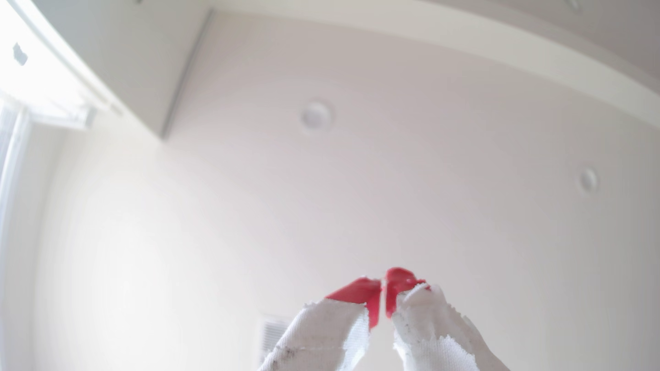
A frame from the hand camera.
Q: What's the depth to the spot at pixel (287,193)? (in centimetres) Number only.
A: 76.1
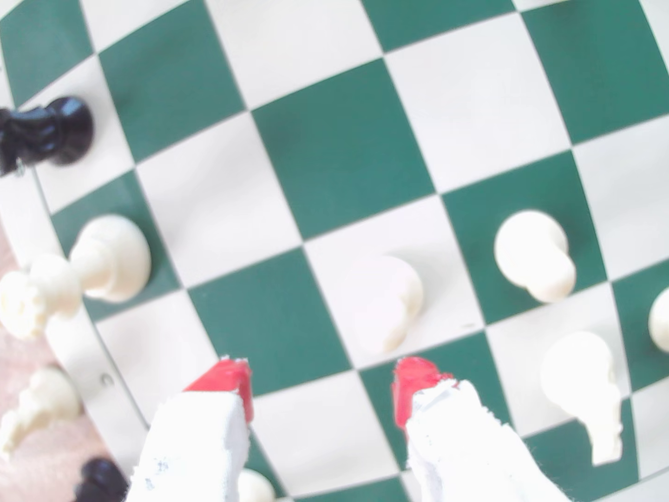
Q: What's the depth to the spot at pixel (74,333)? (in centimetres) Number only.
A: 16.7
